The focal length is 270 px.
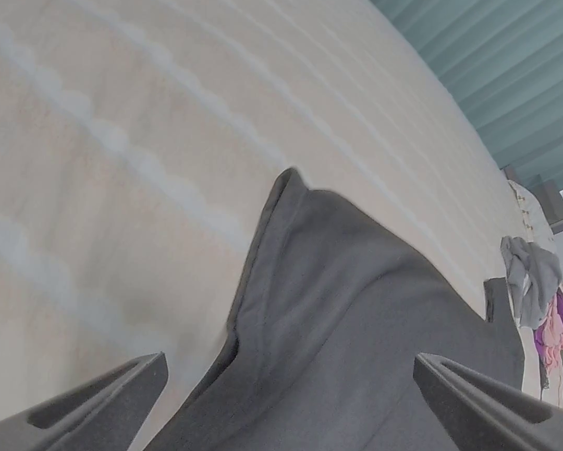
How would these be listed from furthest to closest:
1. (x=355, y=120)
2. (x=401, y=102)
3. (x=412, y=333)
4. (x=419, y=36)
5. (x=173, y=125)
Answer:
(x=419, y=36)
(x=401, y=102)
(x=355, y=120)
(x=412, y=333)
(x=173, y=125)

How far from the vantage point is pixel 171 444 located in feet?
0.309

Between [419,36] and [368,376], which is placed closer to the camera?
[368,376]

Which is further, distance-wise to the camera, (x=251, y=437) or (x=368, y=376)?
(x=368, y=376)

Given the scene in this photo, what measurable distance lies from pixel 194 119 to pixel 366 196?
0.173 metres

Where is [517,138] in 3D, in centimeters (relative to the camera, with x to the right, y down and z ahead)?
(132.3, -50.3, 116.8)

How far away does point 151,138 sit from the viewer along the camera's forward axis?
152mm

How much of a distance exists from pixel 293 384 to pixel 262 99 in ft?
0.712

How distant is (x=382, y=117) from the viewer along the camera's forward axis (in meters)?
0.359

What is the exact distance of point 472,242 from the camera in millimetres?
409

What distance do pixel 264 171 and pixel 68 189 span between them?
0.126 meters

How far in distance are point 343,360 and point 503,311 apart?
1.372 feet

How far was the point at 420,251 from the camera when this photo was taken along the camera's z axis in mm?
287

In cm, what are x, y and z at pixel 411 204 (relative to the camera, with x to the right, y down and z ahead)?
(16.1, -2.7, 31.3)

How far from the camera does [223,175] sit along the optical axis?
173mm

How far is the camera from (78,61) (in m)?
0.136

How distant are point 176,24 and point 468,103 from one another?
4.994ft

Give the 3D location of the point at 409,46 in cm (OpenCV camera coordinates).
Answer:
(47.8, -67.8, 84.6)

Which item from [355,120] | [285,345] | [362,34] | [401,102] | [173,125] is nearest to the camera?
[285,345]

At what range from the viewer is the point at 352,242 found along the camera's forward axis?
0.206 m

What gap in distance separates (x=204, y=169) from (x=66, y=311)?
0.362 ft

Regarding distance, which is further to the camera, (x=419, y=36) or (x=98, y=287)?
(x=419, y=36)

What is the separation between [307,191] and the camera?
0.196 meters
